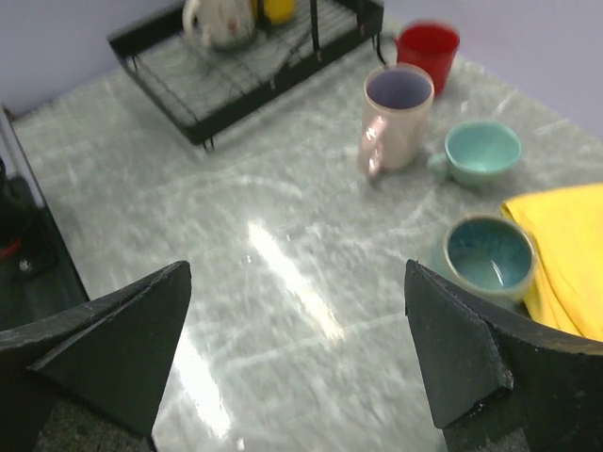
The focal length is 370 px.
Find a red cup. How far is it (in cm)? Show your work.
Position in the image: (429, 47)
Edge pixels: (396, 45), (451, 64)
Size in pixels = √((451 − 396)² + (64 − 45)²) = 58 px
True size ≈ 8.7 cm
Depth = focal length × true size / size in pixels = 370 × 8.7 / 58 = 55.5 cm
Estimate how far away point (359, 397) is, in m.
0.395
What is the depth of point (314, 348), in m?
0.424
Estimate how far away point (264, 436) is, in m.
0.385
